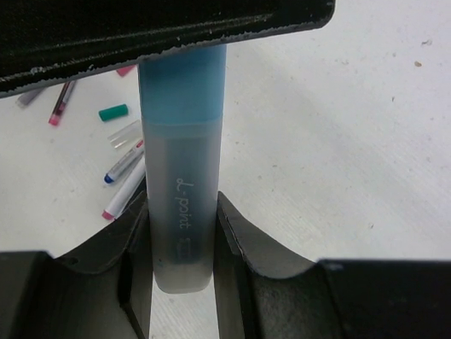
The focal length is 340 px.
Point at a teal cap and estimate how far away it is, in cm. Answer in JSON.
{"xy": [112, 112], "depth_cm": 37.0}
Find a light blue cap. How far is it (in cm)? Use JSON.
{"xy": [181, 86], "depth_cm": 8.9}
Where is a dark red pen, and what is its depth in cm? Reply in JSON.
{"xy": [61, 102], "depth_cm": 38.4}
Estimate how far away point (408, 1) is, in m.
0.360
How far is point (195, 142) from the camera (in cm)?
9.8
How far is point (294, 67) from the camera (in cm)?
35.9
